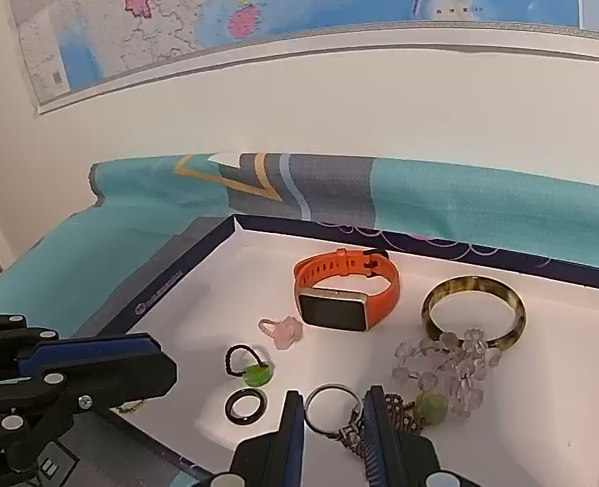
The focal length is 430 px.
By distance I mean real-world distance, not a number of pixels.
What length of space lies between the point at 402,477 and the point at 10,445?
0.10 metres

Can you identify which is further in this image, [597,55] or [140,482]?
[597,55]

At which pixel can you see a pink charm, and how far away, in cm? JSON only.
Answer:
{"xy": [281, 330], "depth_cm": 24.9}

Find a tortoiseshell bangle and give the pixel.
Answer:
(474, 312)

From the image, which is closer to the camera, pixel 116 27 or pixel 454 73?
pixel 454 73

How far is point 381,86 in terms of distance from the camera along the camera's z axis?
12.82 inches

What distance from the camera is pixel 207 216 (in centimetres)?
44.0

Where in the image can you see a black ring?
(246, 406)

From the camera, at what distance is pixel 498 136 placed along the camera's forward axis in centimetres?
29.1

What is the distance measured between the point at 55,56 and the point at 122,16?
194mm

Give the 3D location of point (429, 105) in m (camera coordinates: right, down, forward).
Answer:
(0.098, -0.109, 0.312)

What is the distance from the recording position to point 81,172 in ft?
2.17

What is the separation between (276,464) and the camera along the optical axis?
0.268ft

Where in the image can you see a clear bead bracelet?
[445, 367]

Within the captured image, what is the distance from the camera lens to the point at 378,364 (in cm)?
22.4

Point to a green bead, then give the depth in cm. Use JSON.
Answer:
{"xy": [253, 373], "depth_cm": 22.7}

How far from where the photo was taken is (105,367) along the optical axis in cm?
13.9

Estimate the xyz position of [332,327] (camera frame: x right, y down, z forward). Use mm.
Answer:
(20, 50, 253)

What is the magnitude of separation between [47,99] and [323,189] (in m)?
0.54

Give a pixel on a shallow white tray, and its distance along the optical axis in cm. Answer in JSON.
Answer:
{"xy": [561, 445], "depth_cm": 15.5}

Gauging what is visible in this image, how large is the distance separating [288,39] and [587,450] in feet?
1.19

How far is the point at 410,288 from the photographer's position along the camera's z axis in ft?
0.88

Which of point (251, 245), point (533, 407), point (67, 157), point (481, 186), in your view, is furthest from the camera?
point (67, 157)
